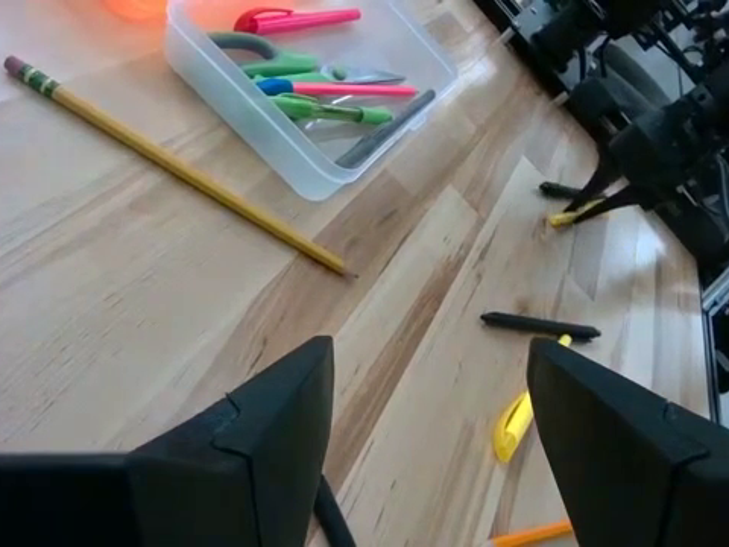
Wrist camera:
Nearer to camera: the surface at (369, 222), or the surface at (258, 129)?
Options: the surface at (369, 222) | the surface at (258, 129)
the surface at (258, 129)
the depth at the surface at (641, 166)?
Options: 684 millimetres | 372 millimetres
372 millimetres
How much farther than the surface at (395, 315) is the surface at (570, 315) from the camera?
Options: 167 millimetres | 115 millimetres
115 millimetres
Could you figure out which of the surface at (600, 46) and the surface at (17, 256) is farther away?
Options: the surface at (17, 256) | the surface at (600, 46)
the surface at (600, 46)
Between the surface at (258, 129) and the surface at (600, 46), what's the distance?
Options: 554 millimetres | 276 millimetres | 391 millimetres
554 millimetres
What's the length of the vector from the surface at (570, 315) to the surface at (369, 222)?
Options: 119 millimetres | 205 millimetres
205 millimetres
